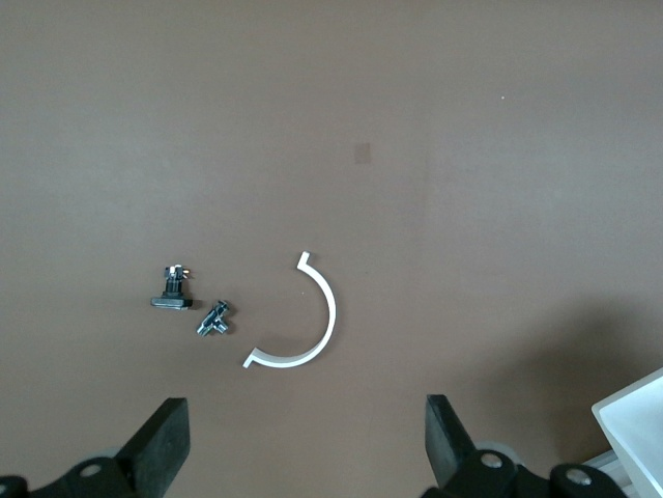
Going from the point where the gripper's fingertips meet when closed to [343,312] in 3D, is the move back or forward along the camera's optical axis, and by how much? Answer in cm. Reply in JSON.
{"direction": "forward", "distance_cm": 43.6}

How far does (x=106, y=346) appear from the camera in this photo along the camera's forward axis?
0.62m

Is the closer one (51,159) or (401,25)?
(401,25)

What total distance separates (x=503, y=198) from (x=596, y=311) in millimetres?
214

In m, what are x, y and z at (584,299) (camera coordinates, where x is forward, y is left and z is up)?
(0.580, -0.364, -0.067)

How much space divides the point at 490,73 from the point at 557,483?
59.0 centimetres

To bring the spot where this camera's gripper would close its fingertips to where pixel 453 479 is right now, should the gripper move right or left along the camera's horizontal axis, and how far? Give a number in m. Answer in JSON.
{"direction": "right", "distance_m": 0.040}

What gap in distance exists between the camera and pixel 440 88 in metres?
0.57

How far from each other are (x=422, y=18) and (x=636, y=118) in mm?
334

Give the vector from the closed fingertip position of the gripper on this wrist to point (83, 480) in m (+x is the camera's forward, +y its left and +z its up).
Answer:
(-0.065, 0.052, 0.006)

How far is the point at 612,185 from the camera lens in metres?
0.57

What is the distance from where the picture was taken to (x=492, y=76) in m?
0.57

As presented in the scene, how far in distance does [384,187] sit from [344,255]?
11.6cm

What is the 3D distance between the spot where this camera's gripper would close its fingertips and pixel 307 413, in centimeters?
48.5

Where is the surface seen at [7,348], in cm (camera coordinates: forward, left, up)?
(63.2, 51.9, -15.0)

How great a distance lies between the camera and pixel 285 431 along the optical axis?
617mm

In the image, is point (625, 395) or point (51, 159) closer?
point (625, 395)

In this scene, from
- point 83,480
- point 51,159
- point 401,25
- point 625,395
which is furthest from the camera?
point 51,159

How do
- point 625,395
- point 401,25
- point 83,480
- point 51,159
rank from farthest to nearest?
1. point 51,159
2. point 401,25
3. point 625,395
4. point 83,480

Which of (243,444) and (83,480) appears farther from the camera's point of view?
(243,444)

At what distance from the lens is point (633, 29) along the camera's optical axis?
21.77 inches

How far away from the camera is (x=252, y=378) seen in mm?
614

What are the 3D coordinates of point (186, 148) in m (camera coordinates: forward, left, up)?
(0.597, 0.220, 0.156)

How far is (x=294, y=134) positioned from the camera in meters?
0.59

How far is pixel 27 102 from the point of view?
60.5 centimetres

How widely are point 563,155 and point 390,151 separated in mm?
246

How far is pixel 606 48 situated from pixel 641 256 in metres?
0.30
